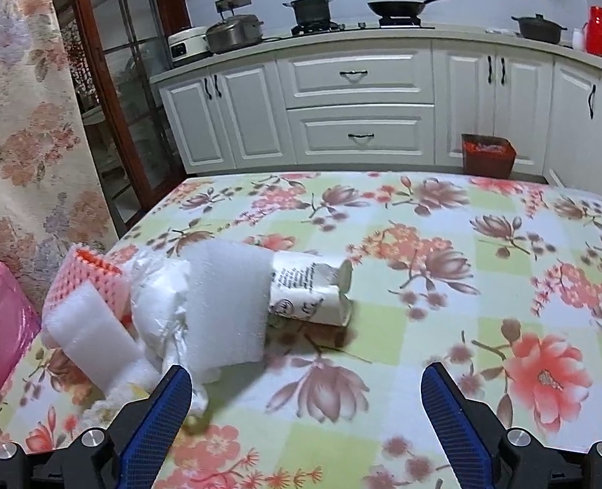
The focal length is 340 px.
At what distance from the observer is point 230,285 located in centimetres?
22.0

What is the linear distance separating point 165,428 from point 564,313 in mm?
296

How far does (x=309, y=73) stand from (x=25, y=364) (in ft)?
5.256

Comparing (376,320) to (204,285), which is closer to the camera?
(204,285)

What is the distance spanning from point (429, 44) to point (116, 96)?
1.698m

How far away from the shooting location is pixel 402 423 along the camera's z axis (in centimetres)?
18.1

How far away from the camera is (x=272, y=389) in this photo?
0.721 feet

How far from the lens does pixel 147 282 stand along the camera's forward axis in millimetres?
246

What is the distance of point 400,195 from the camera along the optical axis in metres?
0.402

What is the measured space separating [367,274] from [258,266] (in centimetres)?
11.2

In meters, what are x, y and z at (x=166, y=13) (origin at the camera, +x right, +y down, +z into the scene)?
(-0.923, -1.626, 1.781)

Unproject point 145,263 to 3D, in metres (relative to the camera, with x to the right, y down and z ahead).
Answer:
(-0.128, 0.013, 0.255)

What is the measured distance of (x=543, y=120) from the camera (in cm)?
121.7

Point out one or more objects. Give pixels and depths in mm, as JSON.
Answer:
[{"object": "bench", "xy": [414, 261], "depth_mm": 301}]

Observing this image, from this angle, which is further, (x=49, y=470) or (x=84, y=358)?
(x=84, y=358)

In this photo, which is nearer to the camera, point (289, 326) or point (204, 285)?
point (204, 285)

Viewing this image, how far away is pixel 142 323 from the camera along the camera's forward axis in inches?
9.30

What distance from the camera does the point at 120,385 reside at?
22.7 centimetres
